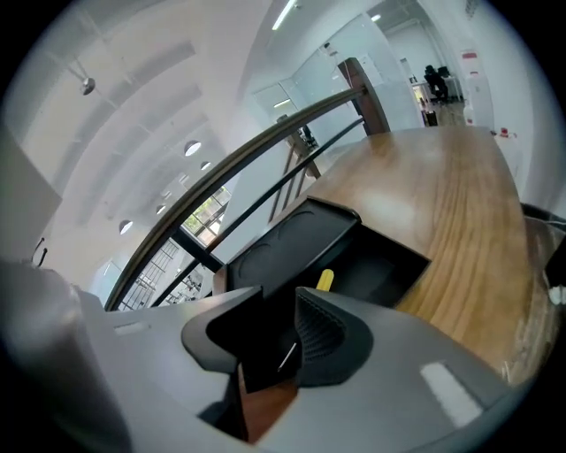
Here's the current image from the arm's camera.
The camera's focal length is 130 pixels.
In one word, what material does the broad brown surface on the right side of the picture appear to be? Wood
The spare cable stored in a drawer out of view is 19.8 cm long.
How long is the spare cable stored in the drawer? The spare cable is 19.8 cm long.
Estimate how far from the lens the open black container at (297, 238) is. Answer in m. Approx. 0.22 m
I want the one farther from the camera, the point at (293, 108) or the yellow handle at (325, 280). The point at (293, 108)
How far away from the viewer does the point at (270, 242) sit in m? Approx. 0.26 m
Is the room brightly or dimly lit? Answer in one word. Brightly
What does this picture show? A wide-angle view past a gripper's jaws shows an open black box with a yellow item in it on a wooden surface, inside a bright white room.
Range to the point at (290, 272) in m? Approx. 0.18 m
